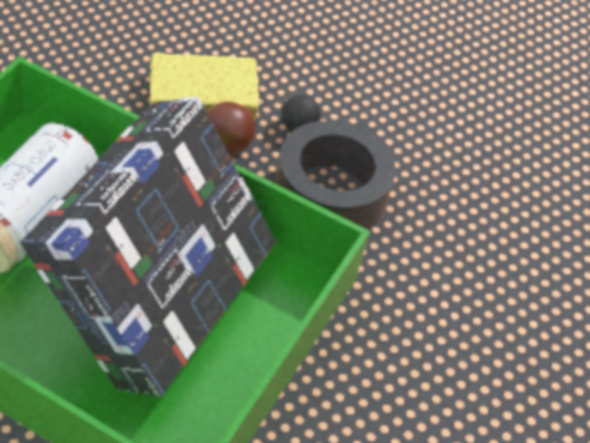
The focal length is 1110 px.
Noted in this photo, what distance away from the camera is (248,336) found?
1019 mm

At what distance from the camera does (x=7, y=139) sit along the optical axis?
3.707 ft

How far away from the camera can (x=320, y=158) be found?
1159 millimetres

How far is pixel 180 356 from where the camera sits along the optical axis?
3.112ft

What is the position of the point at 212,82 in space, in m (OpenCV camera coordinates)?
(-0.087, -0.148, 1.181)

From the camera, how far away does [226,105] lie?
1129 mm

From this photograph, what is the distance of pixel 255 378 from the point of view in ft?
3.255

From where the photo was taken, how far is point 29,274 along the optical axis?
1027 mm

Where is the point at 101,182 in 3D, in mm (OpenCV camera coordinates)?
(-159, -32, 908)

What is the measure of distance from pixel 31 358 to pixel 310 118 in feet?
1.279

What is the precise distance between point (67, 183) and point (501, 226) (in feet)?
1.441

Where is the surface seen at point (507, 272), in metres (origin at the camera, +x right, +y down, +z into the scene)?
(0.205, 0.049, 1.112)

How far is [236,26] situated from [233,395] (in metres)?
0.494

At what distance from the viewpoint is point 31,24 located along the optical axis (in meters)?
1.250

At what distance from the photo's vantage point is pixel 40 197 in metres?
1.004
